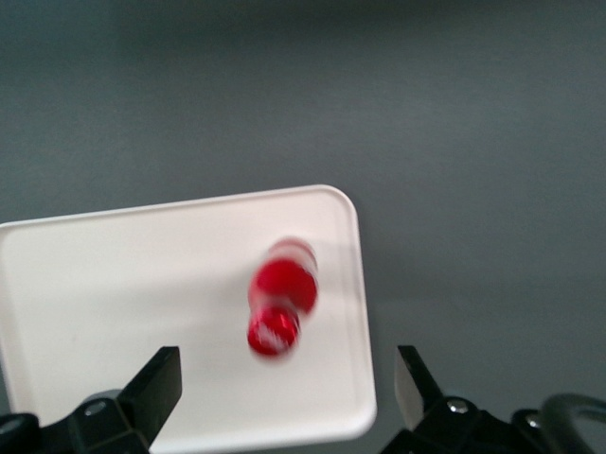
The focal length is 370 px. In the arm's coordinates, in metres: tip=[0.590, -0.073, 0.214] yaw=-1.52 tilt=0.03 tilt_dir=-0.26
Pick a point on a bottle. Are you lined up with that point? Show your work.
Bottle: pixel (281, 305)
Spot straight below the gripper: (288, 321)
Offset right in the picture: about -0.004 m
Offset up in the picture: about 0.006 m
Picture right, in the arm's axes = (cos(yaw), sin(yaw)) = (cos(-1.52), sin(-1.52)) = (0.051, -0.999)
Picture up, in the arm's axes = (-sin(yaw), cos(yaw)) = (0.999, 0.051)
Move = offset right * picture right + offset up * picture up = -0.004 * (0.051, -0.999) + 0.006 * (0.999, 0.051) = (0.006, 0.004) m
Target = tip + move = (0.590, -0.073) + (0.006, 0.004) = (0.596, -0.069) m
Length of the move = sqrt(0.006^2 + 0.004^2) = 0.007 m
Lined up (within 0.02 m)? 0.007 < 0.02, so yes
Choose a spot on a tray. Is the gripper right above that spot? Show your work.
Tray: pixel (114, 284)
Spot straight below the gripper: (288, 321)
Offset right in the picture: about -0.188 m
Offset up in the picture: about -0.022 m (as if seen from straight overhead; perspective puts the point's pixel above the landing spot)
Picture right, in the arm's axes = (cos(yaw), sin(yaw)) = (cos(-1.52), sin(-1.52)) = (0.051, -0.999)
Picture up, in the arm's axes = (-sin(yaw), cos(yaw)) = (0.999, 0.051)
Move = offset right * picture right + offset up * picture up = -0.188 * (0.051, -0.999) + (-0.022) * (0.999, 0.051) = (-0.032, 0.187) m
Target = tip + move = (0.590, -0.073) + (-0.032, 0.187) = (0.558, 0.114) m
Length of the move = sqrt((-0.032)^2 + 0.187^2) = 0.190 m
Lined up (within 0.02 m)? 0.190 >= 0.02, so no
